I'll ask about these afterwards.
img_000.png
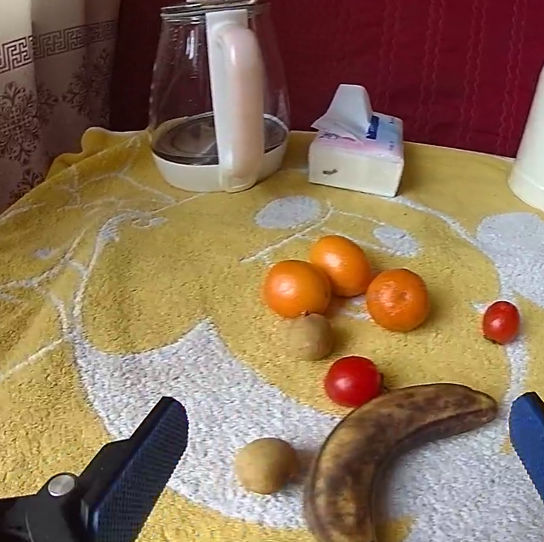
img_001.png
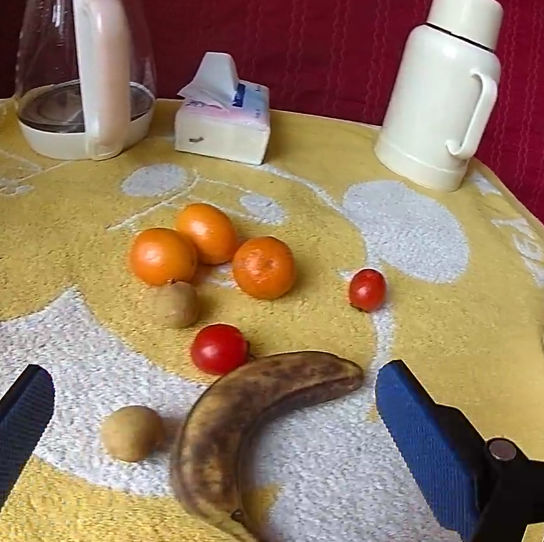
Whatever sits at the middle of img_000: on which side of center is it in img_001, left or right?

left

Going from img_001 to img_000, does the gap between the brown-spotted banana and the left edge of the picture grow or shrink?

grow

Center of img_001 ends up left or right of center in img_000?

right

